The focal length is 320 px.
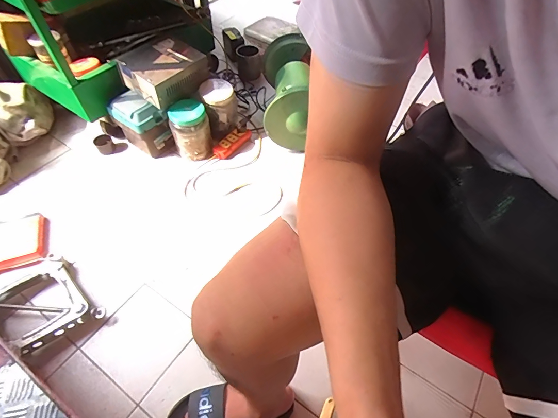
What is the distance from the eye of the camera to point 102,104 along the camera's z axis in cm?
100.4

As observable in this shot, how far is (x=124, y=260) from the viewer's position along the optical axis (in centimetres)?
86.4

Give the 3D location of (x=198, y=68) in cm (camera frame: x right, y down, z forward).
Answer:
(-24.2, -42.2, 96.3)

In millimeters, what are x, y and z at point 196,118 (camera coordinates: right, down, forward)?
(-246, -272, 959)

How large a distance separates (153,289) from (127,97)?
568mm

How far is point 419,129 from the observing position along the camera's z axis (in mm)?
420

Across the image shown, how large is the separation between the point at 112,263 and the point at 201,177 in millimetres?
359

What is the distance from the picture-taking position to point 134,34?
104.8 centimetres

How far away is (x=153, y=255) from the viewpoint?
87.8 cm

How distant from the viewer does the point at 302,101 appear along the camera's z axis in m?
0.92

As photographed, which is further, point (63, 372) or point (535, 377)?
point (63, 372)

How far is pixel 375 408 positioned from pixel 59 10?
1.08 m

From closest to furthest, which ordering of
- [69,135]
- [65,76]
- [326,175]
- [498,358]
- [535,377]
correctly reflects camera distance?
[326,175]
[535,377]
[498,358]
[65,76]
[69,135]

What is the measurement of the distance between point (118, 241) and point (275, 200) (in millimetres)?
461

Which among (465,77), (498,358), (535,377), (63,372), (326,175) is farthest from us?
(63,372)

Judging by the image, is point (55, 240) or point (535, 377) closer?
point (535, 377)

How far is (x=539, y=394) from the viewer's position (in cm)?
34.5

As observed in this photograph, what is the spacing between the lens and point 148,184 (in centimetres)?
101.2

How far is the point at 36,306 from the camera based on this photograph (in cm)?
74.4

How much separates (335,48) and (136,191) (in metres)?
0.91

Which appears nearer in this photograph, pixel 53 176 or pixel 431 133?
pixel 431 133

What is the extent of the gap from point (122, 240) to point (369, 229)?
0.82 m

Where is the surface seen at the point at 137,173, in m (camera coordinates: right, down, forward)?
(-0.452, -0.115, 1.029)
